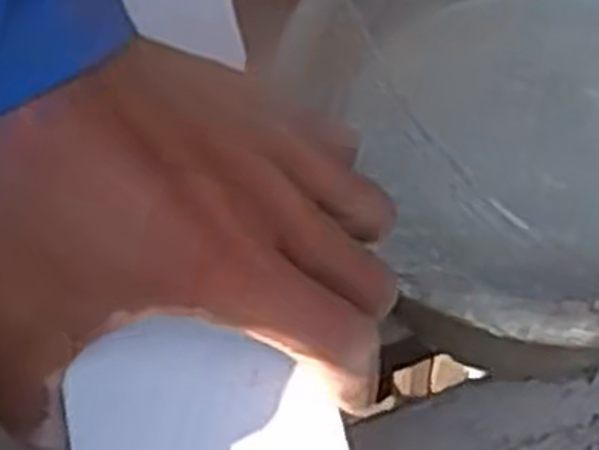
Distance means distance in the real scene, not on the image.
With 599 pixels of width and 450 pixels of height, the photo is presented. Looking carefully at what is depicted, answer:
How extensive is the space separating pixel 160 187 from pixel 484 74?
303mm

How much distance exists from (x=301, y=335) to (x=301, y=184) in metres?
0.047

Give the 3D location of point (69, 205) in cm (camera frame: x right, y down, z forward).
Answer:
(-6.1, -0.5, 29.5)

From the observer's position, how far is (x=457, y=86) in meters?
0.557

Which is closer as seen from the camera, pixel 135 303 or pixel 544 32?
pixel 135 303

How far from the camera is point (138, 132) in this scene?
0.966ft

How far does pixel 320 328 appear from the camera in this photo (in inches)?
11.98

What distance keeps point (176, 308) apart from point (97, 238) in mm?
29

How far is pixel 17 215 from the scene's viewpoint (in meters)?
0.299

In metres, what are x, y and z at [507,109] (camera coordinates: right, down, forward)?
(0.104, -0.058, 0.550)

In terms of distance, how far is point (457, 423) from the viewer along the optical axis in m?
0.591

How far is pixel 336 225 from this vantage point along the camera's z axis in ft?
1.085

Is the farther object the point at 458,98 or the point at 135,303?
the point at 458,98

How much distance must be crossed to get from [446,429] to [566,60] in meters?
0.204

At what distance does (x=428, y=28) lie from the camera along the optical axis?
0.569 meters

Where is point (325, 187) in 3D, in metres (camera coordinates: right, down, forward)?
(0.008, -0.011, 0.330)

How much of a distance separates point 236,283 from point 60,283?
0.048 metres

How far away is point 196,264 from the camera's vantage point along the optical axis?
0.296m

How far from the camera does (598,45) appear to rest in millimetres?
559

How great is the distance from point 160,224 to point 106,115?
1.27 inches

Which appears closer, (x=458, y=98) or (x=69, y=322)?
(x=69, y=322)

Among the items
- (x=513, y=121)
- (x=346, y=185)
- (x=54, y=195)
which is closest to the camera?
(x=54, y=195)

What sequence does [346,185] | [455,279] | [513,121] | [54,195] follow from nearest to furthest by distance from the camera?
[54,195] → [346,185] → [455,279] → [513,121]
